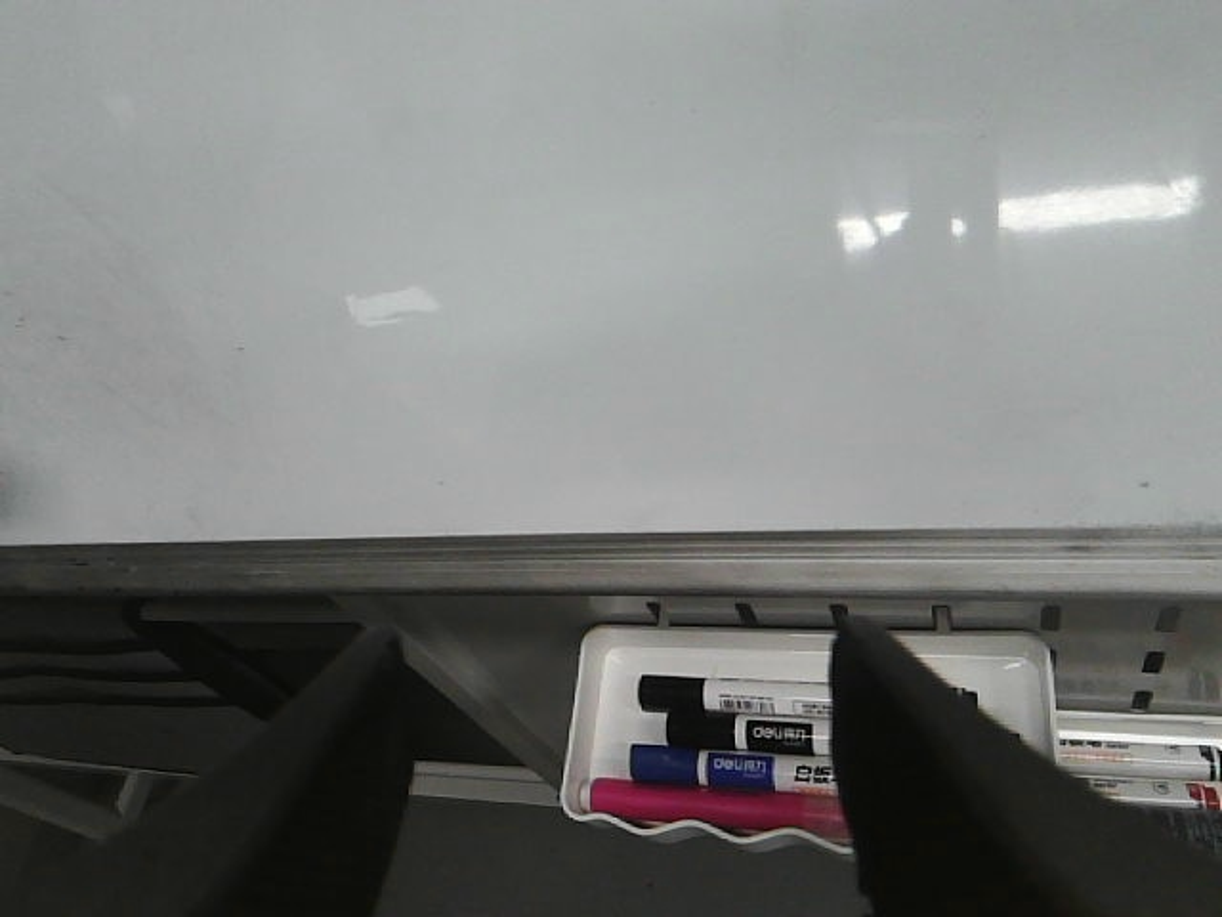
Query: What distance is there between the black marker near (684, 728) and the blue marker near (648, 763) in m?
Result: 0.022 meters
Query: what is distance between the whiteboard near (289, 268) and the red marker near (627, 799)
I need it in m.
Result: 0.263 meters
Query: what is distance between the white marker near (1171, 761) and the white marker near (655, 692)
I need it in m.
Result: 0.235 meters
